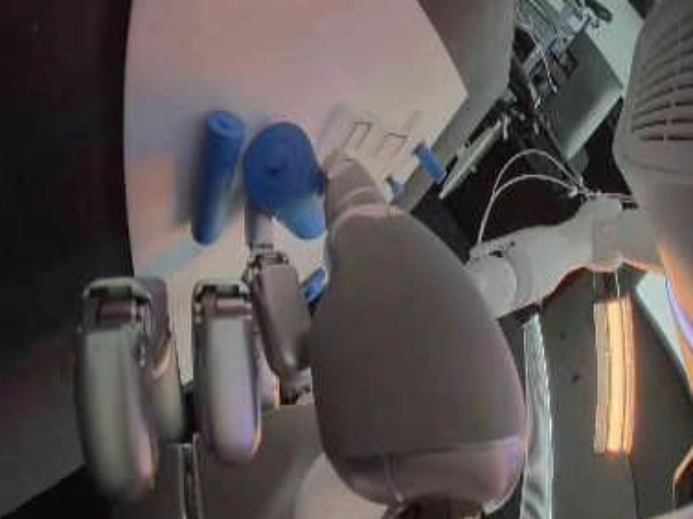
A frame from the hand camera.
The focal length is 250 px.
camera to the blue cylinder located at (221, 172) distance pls Somewhere near 8.3 centimetres.
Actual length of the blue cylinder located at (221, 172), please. Estimated 4.7 centimetres.
